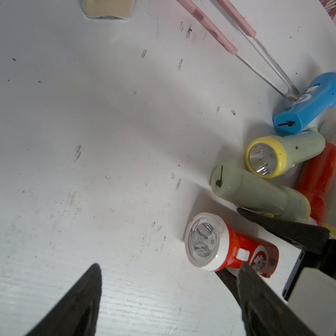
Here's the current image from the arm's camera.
> Seen from my wrist camera, is the blue flashlight at column 314, row 107 above or below my line, and how far? [cm] A rough figure will do.
up by 4 cm
> In this wrist-cam shot, is the blue flashlight at column 314, row 107 on the left or the right side of the fingers?
right
> What forward distance along the gripper's axis separates the fingertips from the blue flashlight at column 314, row 107? [cm] A rough figure will do.
18 cm
